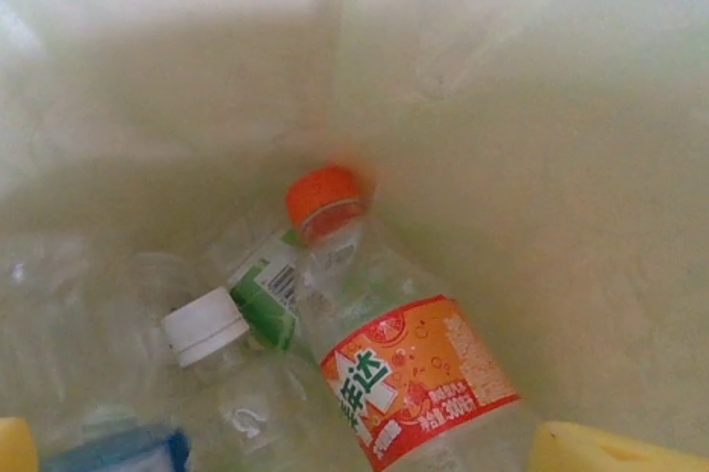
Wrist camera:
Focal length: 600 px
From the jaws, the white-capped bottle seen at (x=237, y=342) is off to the left as seen in the photo.
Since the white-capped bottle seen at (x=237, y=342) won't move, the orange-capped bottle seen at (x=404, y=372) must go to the left in the image to meet it.
